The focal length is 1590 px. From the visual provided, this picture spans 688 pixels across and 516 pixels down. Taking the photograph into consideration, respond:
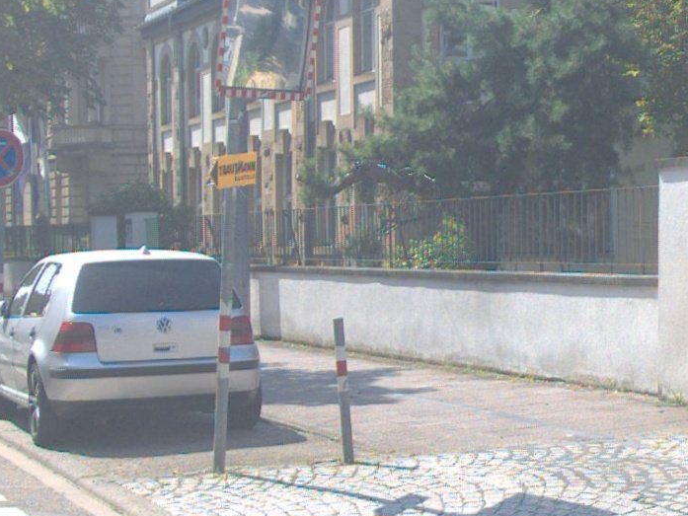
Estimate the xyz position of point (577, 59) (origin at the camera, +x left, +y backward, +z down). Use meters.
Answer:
(-3.82, -25.90, -3.11)

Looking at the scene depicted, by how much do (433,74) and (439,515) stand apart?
64.1 ft

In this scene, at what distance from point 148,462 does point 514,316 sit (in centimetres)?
542

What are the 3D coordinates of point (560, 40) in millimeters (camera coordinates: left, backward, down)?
(-3631, -26670, -3500)

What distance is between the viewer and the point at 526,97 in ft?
89.3

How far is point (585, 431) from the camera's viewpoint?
11.5m

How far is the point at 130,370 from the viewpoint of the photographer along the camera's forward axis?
12180 mm

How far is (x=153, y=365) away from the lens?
12197mm

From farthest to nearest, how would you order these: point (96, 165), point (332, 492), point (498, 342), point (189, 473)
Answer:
point (96, 165), point (498, 342), point (189, 473), point (332, 492)

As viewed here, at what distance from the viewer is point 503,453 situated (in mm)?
10713

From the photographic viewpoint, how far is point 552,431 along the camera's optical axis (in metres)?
11.7

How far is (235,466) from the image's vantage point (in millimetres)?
10771

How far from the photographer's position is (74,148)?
62364 mm

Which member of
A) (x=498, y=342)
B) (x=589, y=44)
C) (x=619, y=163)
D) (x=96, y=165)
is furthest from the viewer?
(x=96, y=165)

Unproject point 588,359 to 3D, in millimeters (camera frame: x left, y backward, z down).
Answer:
(-2221, -14424, 889)

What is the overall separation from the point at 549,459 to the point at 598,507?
1.46 metres

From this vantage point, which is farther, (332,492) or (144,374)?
(144,374)

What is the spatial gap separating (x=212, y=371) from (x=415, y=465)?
243 cm

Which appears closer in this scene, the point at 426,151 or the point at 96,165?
the point at 426,151

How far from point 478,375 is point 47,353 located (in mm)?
5139

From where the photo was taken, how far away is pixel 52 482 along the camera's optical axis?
35.9 feet

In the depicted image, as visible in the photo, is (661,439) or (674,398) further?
(674,398)

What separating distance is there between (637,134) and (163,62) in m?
23.6
